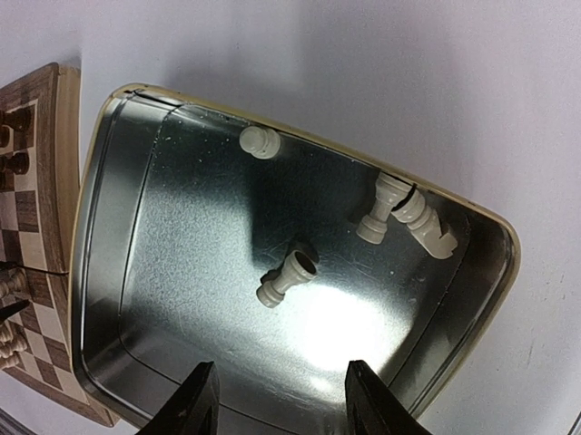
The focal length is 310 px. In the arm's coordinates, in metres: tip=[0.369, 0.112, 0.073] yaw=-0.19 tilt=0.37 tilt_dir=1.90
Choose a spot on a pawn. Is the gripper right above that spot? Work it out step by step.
Pawn: at (16, 163)
Spot straight below the gripper: (307, 293)
Gap right in the picture ≈ -0.196 m
Gap up in the picture ≈ 0.082 m
Picture right, in the arm's axes = (cos(yaw), sin(yaw)) = (cos(-0.19), sin(-0.19)) = (0.982, -0.189)
Picture up, in the arm's axes = (-sin(yaw), cos(yaw)) = (0.189, 0.982)
Move = gap right × picture right + gap up × picture up = -0.196 × (0.982, -0.189) + 0.082 × (0.189, 0.982) = (-0.177, 0.118) m
Goal = tip + move = (0.369, 0.112) + (-0.177, 0.118) = (0.192, 0.230) m
Distance to move = √((-0.177)² + 0.118²) = 0.213 m
Lined up (within 0.02 m)? 0.213 ≥ 0.02, so no
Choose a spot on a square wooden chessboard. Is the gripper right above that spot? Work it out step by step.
Square wooden chessboard: at (37, 198)
Spot straight below the gripper: (307, 293)
Gap right in the picture ≈ -0.179 m
Gap up in the picture ≈ 0.056 m
Picture right, in the arm's axes = (cos(yaw), sin(yaw)) = (cos(-0.19), sin(-0.19)) = (0.982, -0.189)
Picture up, in the arm's axes = (-sin(yaw), cos(yaw)) = (0.189, 0.982)
Move = gap right × picture right + gap up × picture up = -0.179 × (0.982, -0.189) + 0.056 × (0.189, 0.982) = (-0.165, 0.089) m
Goal = tip + move = (0.369, 0.112) + (-0.165, 0.089) = (0.204, 0.201) m
Distance to move = √((-0.165)² + 0.089²) = 0.187 m
Lined up (within 0.02 m)? 0.187 ≥ 0.02, so no
